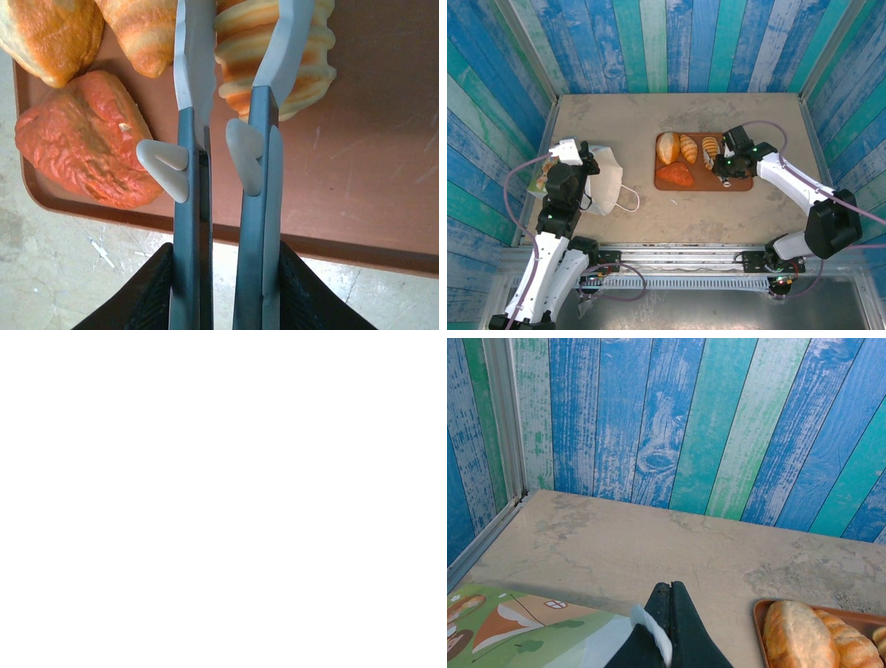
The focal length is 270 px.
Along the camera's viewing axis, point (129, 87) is 21.1 centimeters out.
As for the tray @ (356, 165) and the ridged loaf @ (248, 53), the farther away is the tray.
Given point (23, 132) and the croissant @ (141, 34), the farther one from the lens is point (23, 132).
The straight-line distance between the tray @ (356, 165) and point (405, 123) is 3.5 centimeters.
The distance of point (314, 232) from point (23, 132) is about 22.8 centimeters.
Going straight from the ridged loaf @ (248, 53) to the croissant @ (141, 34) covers 8.4 centimeters.
